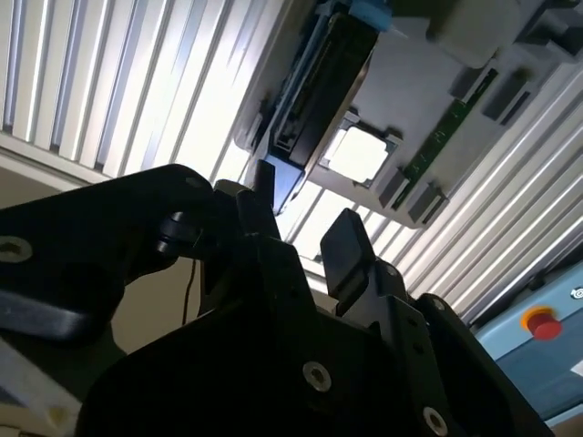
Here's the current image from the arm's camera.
Find the depth of the point at 412,76. Around 29.1 centimetres.
Distance, the point at 412,76 to the point at 340,340? 26.8 centimetres or so.
what depth is the point at 469,239 at About 38.4 centimetres from the camera.
Depth reading at the point at 213,204? It's roughly 10.6 centimetres from the lens.
In this photo, does the point at 340,340 lie less than 5 centimetres from the point the shot was taken from? True or false? false
Work out whether the point at 520,361 or the point at 46,178 is the more distant one. My answer is the point at 520,361.
From where this photo was taken, how far away is the point at 367,212? Looks like 36.4 centimetres.
